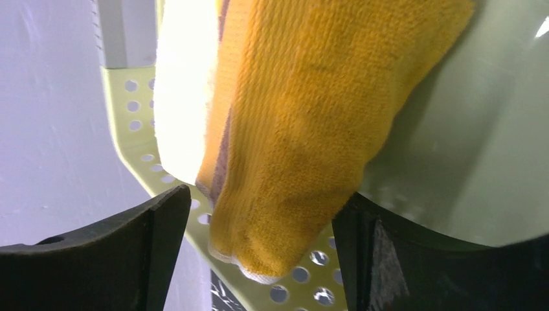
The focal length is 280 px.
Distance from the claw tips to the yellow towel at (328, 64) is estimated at 8 centimeters.
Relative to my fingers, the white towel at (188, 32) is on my left.
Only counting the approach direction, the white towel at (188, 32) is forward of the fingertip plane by 5 centimeters.
